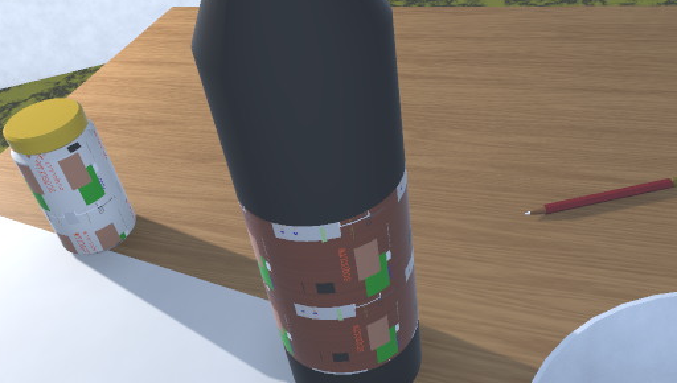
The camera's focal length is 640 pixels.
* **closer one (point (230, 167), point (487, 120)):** Point (230, 167)
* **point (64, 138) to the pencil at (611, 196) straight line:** 17 in
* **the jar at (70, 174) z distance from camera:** 19 in
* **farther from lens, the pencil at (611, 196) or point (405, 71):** Point (405, 71)
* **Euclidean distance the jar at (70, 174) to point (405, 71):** 15 in
